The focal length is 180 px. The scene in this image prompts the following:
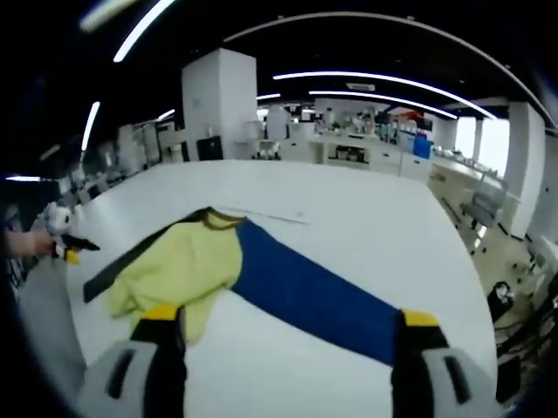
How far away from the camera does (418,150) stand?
5.907 ft

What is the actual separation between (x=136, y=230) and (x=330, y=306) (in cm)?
60.4

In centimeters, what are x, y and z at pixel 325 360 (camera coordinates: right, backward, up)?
(4.7, -17.8, -17.0)

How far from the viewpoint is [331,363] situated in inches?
6.78

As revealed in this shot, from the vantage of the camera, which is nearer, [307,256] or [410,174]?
[307,256]

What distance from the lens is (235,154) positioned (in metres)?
2.815

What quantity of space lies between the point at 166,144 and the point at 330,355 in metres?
6.607

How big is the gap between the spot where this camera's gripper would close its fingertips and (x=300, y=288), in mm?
161

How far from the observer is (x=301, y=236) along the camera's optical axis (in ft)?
1.335

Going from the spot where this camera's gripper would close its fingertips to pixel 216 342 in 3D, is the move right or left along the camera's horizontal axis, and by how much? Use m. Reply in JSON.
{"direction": "left", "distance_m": 0.108}

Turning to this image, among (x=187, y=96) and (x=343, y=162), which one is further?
(x=343, y=162)

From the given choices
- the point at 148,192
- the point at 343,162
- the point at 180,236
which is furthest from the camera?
the point at 343,162

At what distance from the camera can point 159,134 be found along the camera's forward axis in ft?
14.725

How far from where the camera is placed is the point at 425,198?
59.3 centimetres

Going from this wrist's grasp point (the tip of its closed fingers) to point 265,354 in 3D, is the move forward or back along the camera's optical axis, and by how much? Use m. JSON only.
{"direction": "forward", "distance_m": 0.060}

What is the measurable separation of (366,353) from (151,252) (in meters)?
0.461

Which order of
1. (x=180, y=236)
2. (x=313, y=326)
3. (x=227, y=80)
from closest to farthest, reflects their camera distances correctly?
1. (x=313, y=326)
2. (x=180, y=236)
3. (x=227, y=80)

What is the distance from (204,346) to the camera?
0.190 metres

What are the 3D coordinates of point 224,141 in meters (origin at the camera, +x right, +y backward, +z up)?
(-0.993, -2.548, 1.297)

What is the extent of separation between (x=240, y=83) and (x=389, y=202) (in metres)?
3.243

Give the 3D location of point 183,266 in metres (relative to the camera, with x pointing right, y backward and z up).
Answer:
(-0.207, -0.315, -0.084)

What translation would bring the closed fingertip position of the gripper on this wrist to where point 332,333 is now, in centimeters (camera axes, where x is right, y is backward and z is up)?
(4.9, -8.2, -9.2)

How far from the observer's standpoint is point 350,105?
16.718 feet

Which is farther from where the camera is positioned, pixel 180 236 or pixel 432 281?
pixel 180 236

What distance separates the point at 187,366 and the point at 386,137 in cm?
617.7

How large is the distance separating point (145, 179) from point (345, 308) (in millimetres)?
1541

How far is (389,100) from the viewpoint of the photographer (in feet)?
15.003
